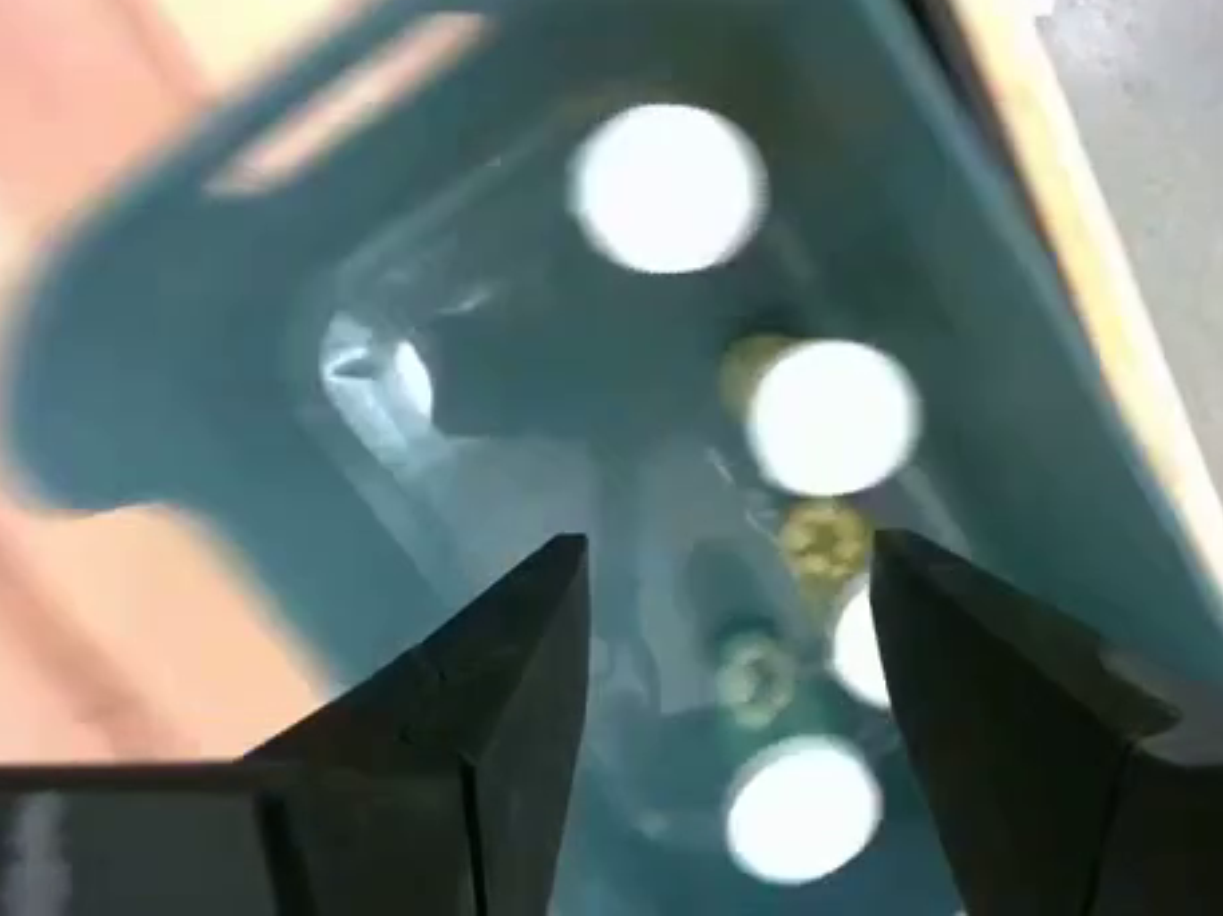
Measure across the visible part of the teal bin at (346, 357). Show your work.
True span ~ 14.7 cm
Edge pixels: (336, 685), (1023, 206)
Apparent span = sqrt((1023 - 336)**2 + (685 - 206)**2) = 838 px
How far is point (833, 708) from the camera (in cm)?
21.7
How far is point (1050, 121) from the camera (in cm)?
19.1
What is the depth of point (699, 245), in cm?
14.2
